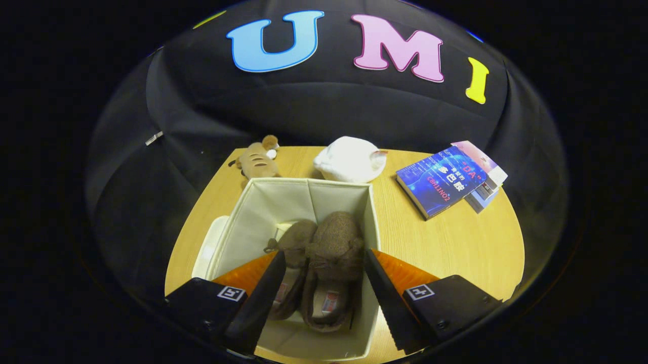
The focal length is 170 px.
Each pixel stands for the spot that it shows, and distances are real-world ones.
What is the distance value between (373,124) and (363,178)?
311mm

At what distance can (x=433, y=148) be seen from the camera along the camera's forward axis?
0.633 m

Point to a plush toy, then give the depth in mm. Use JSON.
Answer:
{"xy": [255, 159], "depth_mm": 455}

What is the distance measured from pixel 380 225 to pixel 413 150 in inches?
18.72

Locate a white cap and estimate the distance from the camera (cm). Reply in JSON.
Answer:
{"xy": [349, 159], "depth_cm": 36.5}

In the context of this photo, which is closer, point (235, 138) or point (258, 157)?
point (258, 157)

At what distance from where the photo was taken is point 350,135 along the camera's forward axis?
23.54 inches

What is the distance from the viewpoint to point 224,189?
449mm

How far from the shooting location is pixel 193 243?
12.33 inches

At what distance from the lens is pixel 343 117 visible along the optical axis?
53.7 centimetres

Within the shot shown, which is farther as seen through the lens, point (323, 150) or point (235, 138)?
point (235, 138)

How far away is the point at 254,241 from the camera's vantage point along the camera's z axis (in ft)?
0.774

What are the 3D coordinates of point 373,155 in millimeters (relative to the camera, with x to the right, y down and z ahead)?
(103, -87, 364)

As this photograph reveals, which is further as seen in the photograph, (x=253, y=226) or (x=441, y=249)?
(x=441, y=249)

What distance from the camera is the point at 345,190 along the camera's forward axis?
0.233 meters

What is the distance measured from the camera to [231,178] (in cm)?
48.3

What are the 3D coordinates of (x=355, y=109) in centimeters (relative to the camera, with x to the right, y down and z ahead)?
(9.4, -31.5, 51.4)

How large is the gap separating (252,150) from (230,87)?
0.312 metres

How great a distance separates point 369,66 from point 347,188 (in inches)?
18.86

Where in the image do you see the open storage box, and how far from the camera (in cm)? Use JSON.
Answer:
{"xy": [263, 202], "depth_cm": 26.9}
